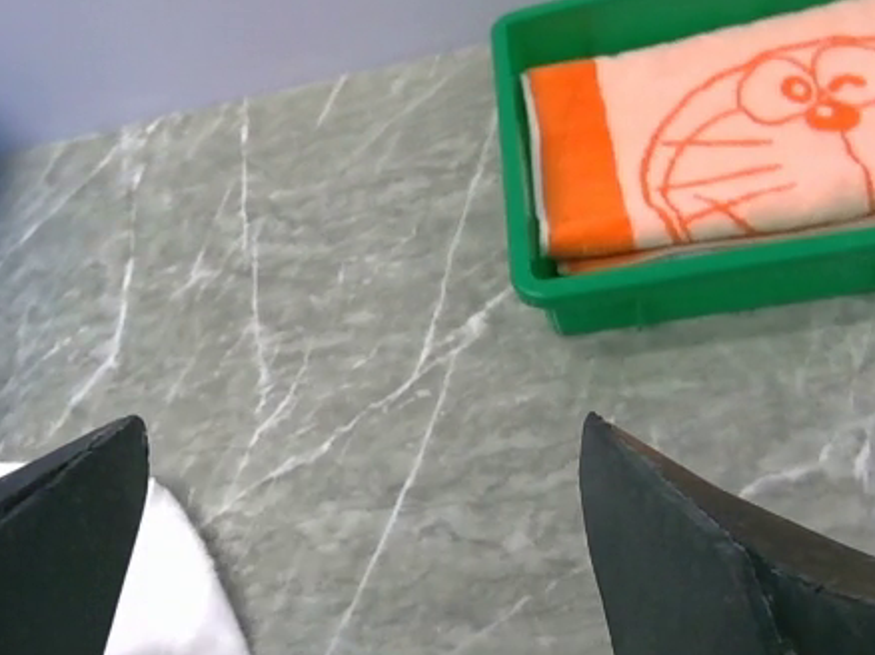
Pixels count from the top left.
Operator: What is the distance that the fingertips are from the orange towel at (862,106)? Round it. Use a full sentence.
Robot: The distance separating the orange towel at (862,106) from the fingertips is 0.44 m.
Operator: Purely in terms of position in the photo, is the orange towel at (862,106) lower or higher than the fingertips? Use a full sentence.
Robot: The orange towel at (862,106) is higher in the photo.
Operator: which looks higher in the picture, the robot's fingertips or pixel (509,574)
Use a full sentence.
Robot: The robot's fingertips are higher in the picture.
